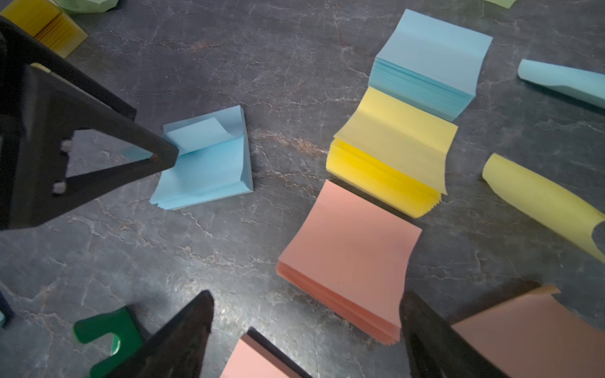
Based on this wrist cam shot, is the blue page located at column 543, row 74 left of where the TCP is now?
no
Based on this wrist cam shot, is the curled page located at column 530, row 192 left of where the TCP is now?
no
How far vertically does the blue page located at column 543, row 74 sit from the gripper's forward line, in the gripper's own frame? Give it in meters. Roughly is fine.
0.09 m up
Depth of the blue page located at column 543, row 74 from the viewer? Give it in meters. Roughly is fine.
0.17 m
